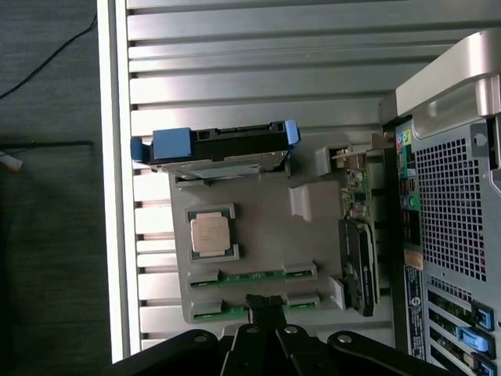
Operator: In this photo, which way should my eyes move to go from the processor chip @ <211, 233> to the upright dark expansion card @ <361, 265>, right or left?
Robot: Right
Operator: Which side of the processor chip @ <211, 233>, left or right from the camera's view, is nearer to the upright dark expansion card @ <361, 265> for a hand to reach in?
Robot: Right
